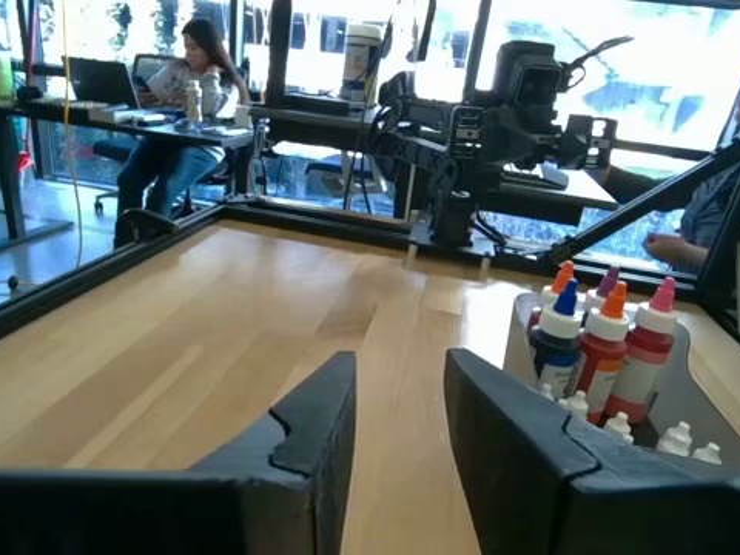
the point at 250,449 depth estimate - 6.2 centimeters.
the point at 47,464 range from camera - 27.2 centimeters.
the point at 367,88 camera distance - 133.8 centimeters.
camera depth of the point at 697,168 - 65.0 centimeters.
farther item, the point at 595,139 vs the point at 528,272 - The point at 528,272.
